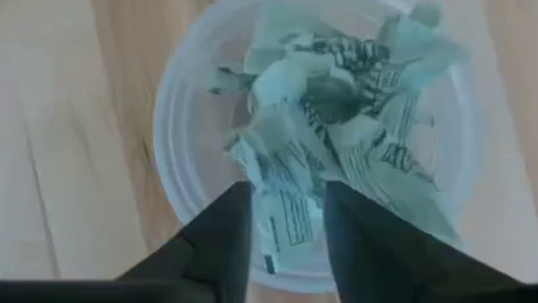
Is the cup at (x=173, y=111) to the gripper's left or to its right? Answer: Left
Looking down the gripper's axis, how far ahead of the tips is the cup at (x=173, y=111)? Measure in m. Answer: 0.039 m
